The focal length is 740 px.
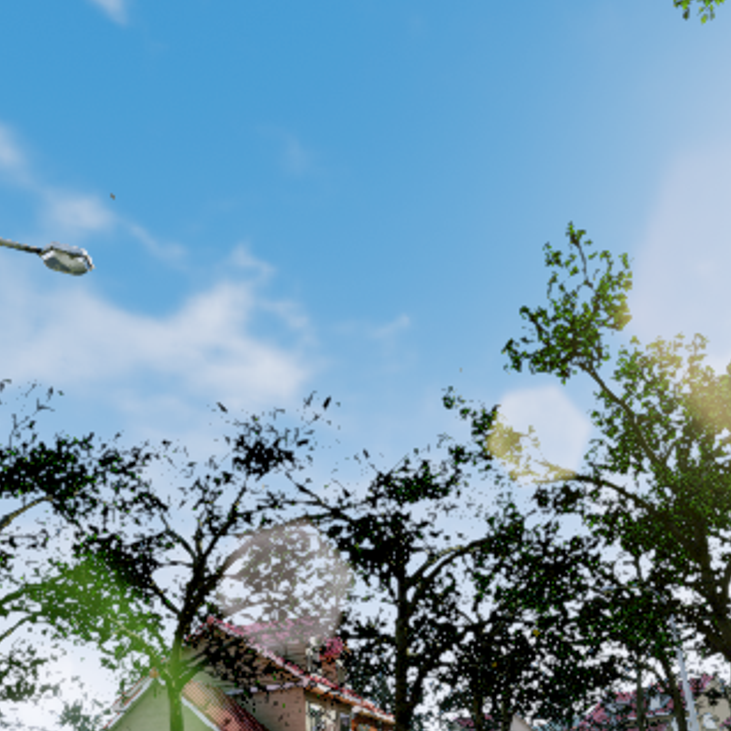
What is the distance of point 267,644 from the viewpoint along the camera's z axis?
3100 cm

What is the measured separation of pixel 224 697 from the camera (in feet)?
94.6

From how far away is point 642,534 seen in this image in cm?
2745

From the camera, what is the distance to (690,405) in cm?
2022

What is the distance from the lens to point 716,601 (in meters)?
22.9

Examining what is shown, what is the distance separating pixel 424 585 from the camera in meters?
19.3

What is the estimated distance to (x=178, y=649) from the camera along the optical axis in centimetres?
2340

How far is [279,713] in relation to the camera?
29.1 metres
